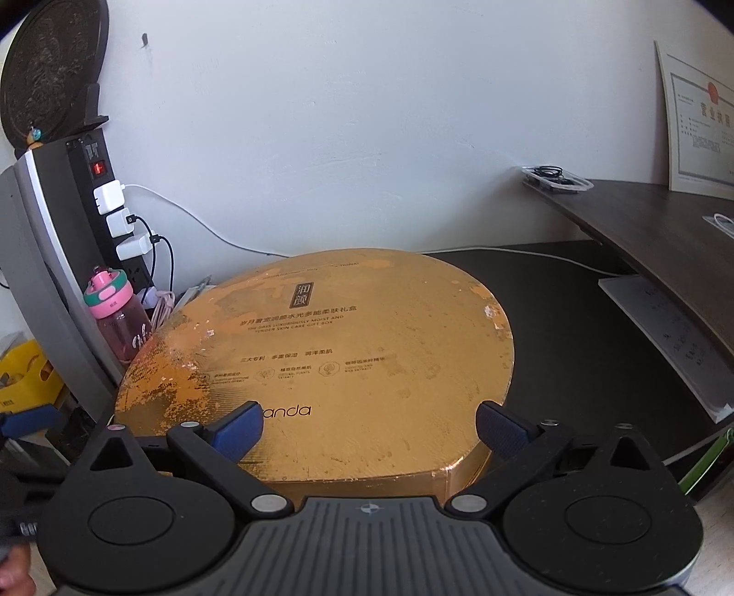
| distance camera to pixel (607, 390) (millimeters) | 295 |
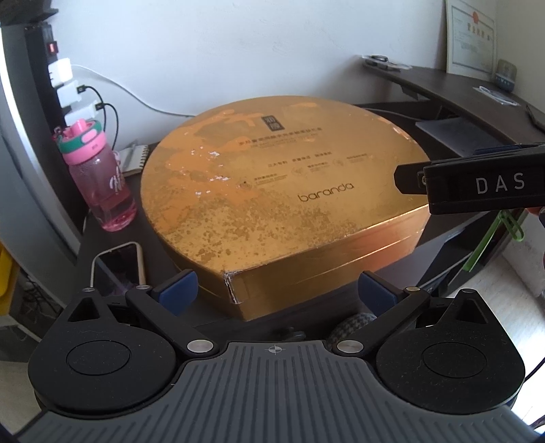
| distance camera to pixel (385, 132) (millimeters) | 322 |
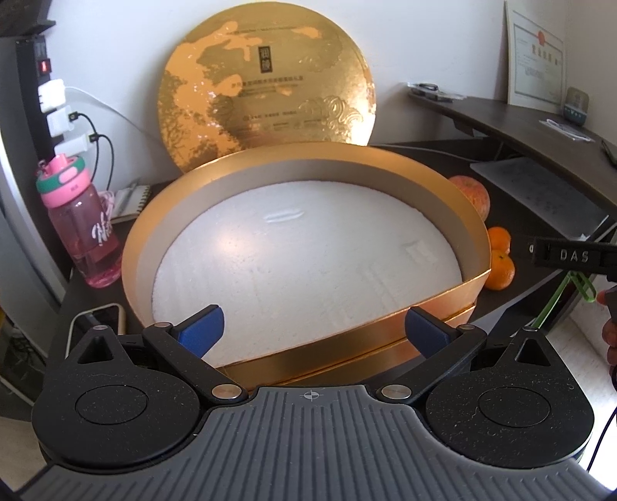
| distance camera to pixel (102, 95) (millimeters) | 366 |
